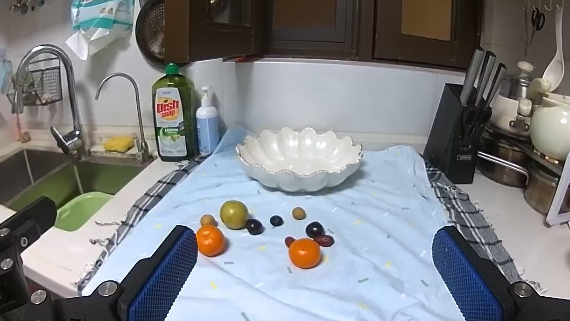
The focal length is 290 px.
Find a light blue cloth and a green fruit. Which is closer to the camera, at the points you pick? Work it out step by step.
Light blue cloth: at (374, 316), depth ≈ 28.1 cm
Green fruit: at (234, 215), depth ≈ 43.8 cm
Comparison: 28.1 < 43.8
Closer: light blue cloth
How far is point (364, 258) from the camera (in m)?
0.394
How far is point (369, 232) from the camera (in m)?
0.455
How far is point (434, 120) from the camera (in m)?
0.708
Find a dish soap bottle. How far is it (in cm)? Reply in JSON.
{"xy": [172, 90], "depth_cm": 63.2}
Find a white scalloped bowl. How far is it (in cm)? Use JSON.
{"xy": [306, 160], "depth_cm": 71.8}
